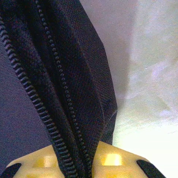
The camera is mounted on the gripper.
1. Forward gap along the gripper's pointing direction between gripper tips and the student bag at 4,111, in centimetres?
approx. 6.6 cm
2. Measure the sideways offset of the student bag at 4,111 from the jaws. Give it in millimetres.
left 82 mm
